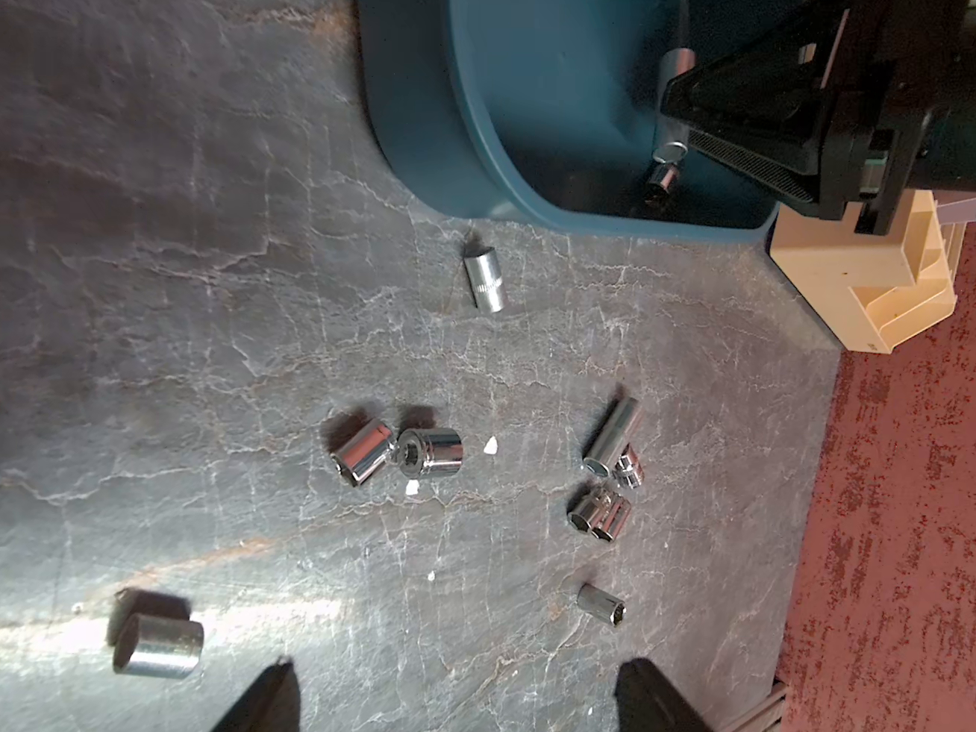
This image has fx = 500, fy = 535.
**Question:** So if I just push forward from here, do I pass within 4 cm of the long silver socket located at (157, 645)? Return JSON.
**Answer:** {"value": false}

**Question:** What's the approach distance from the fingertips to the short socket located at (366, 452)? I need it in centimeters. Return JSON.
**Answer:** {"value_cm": 9.3}

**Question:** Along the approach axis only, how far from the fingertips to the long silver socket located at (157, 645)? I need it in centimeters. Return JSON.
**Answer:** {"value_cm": 3.9}

